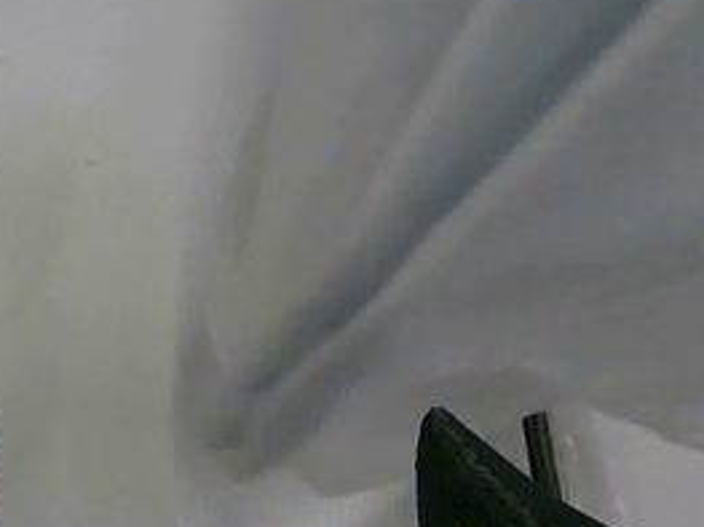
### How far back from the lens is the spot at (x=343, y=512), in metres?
It's about 0.411 metres away.

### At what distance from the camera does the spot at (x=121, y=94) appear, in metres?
Estimated at 0.501 metres.

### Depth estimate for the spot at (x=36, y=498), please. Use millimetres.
I'd say 375 millimetres.

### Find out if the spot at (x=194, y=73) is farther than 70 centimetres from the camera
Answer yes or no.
no

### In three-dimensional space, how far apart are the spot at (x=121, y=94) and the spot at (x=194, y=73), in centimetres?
I'd say 4.1 centimetres.

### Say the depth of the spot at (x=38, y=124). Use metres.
Estimated at 0.475 metres.

